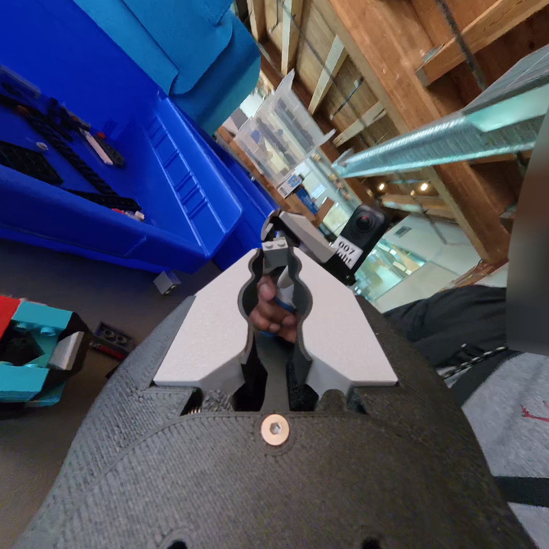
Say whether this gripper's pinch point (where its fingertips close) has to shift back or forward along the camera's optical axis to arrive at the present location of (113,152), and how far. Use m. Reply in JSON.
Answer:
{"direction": "forward", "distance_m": 0.148}

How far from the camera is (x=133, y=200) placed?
0.263 m

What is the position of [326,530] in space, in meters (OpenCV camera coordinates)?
(0.009, 0.042, 0.038)

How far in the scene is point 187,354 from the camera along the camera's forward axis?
0.071m

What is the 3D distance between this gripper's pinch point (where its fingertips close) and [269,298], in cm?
9.6

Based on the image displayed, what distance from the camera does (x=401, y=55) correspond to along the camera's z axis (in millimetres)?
2822

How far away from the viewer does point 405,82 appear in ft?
9.573

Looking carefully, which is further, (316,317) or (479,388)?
(479,388)

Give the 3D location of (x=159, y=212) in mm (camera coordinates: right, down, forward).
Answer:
(-128, -68, 255)

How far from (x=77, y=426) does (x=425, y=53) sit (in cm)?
431.0

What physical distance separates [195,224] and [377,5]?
13.548 feet

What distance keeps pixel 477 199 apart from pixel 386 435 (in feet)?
14.859

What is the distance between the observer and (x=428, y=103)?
2.981 meters

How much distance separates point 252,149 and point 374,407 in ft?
5.422

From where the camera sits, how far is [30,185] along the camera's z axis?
4.42 inches

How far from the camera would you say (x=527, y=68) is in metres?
1.452

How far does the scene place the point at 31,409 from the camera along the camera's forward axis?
10.1 centimetres

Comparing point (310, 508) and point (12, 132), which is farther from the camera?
point (12, 132)

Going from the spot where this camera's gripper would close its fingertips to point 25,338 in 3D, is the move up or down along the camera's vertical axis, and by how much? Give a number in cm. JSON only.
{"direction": "down", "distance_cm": 4.1}

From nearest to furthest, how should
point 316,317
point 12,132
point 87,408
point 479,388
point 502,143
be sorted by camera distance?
point 316,317 < point 87,408 < point 12,132 < point 479,388 < point 502,143

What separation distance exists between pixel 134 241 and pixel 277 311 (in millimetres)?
153

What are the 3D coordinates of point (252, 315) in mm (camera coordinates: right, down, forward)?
(-25, 47, 268)

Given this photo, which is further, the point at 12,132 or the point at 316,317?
the point at 12,132

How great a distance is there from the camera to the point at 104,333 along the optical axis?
140 mm

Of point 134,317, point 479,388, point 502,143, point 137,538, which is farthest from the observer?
point 502,143

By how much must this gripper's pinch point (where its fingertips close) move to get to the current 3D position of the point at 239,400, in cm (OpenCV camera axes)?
(-2.9, 11.8, 3.5)

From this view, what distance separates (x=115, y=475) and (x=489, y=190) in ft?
15.179
